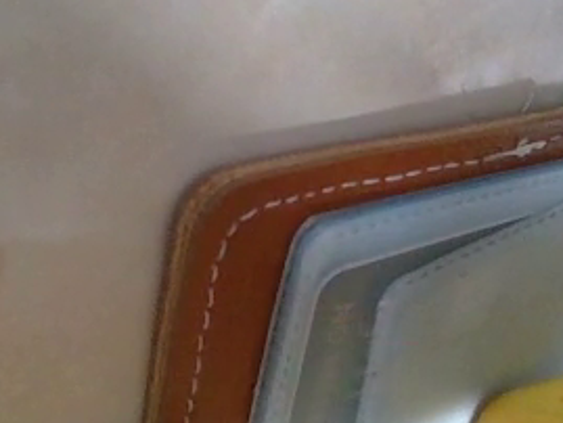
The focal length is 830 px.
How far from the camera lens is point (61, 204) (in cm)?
6.8

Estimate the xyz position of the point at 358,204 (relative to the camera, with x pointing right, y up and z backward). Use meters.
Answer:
(0.008, 0.001, -0.087)

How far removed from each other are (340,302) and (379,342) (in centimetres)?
1.2

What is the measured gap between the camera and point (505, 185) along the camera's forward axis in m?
0.10

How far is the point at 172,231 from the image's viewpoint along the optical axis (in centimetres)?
7.8

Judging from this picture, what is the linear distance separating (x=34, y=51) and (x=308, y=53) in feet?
0.09

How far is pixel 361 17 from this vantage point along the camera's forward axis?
0.260 feet

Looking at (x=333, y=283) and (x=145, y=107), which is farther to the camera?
(x=333, y=283)

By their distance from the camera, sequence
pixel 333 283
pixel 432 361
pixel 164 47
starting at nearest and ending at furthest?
pixel 164 47 < pixel 333 283 < pixel 432 361

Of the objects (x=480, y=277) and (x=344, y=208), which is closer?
(x=344, y=208)

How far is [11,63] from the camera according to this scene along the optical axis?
0.06 meters

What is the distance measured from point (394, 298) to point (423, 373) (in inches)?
0.70

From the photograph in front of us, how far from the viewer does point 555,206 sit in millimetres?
110

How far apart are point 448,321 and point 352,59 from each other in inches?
1.63

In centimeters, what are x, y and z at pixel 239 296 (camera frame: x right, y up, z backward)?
(-0.4, -0.8, -8.3)

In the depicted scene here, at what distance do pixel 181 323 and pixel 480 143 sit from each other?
4.0 cm

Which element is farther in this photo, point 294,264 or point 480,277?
point 480,277

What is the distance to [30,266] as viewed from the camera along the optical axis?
6.9cm

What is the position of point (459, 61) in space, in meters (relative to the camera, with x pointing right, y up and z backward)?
(0.019, 0.016, -0.092)

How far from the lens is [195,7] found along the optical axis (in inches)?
2.62

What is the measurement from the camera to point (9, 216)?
6.5 cm

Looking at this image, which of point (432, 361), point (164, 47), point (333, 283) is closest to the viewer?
point (164, 47)
